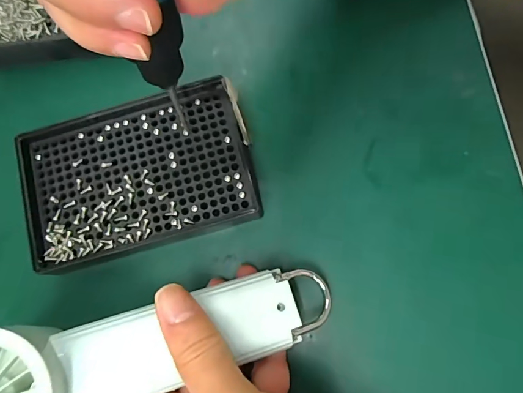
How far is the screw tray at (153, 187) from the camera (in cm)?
23.5
